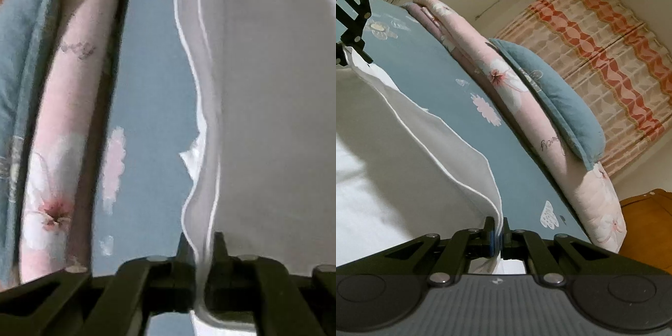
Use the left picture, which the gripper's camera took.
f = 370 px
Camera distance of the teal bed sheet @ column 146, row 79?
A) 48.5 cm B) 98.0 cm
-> A)
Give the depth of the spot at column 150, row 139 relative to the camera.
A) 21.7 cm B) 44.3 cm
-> B)
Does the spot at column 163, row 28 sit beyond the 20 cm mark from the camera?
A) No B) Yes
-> B)
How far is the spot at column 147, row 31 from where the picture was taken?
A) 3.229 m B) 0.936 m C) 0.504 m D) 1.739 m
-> C)
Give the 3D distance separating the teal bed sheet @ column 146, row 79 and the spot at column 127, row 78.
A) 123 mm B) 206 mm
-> A)
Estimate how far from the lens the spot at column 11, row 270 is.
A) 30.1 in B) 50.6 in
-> A)
